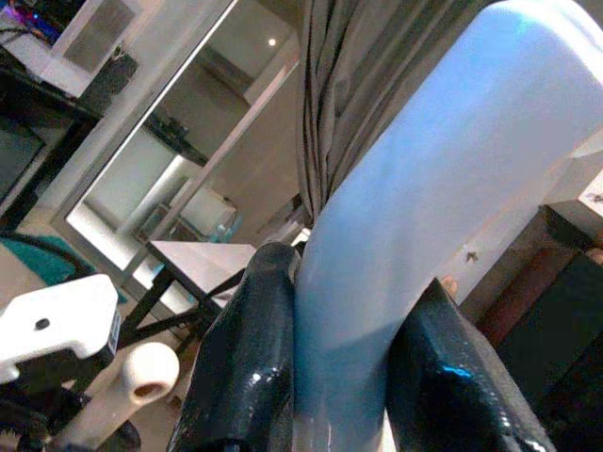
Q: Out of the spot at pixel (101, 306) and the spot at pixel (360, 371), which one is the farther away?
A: spot at pixel (101, 306)
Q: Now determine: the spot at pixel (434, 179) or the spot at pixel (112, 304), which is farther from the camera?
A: spot at pixel (112, 304)
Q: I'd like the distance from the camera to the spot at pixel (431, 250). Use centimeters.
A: 6.1
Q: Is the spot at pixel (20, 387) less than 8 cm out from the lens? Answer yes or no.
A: no
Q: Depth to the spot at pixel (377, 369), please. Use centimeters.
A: 6.7
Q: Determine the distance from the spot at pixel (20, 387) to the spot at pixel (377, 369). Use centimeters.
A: 16.3
